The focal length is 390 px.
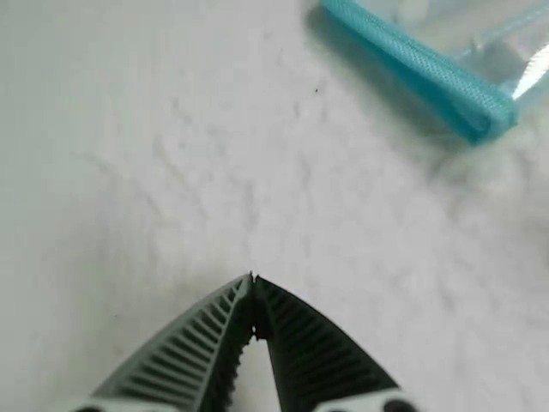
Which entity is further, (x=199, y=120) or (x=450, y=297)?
(x=199, y=120)

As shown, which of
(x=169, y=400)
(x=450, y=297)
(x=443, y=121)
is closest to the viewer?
(x=169, y=400)

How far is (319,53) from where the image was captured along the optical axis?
19.8 cm

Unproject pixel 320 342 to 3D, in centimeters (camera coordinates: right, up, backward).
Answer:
(1.1, -3.4, -9.9)

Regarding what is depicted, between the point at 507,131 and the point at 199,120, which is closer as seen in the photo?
the point at 507,131

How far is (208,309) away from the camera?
0.368 ft

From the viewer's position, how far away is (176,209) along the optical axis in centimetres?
18.5

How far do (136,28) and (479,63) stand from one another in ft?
0.626

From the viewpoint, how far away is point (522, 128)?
16.1cm

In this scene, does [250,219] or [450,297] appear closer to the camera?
[450,297]

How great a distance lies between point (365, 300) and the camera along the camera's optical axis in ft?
0.498

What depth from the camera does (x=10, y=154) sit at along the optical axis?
0.223 meters

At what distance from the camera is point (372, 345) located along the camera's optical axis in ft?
0.479

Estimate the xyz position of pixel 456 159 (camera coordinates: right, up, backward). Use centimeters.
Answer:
(7.6, 2.0, -16.3)

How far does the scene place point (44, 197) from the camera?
20.6 centimetres

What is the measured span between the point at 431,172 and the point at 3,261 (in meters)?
0.212

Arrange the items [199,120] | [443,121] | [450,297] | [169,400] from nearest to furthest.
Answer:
[169,400] < [450,297] < [443,121] < [199,120]

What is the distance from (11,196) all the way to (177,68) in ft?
0.375

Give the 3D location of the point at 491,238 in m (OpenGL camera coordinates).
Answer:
(0.083, -0.012, -0.149)

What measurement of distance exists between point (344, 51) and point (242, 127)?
64mm

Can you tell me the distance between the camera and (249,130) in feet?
0.628

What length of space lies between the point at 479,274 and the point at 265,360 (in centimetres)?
8.8

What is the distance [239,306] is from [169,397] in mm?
38
